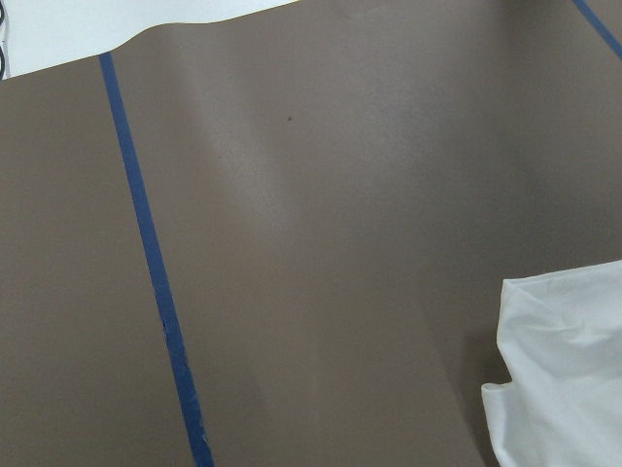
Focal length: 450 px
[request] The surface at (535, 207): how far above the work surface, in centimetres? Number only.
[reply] 0.0
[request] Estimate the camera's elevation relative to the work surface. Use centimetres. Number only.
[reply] 28.0
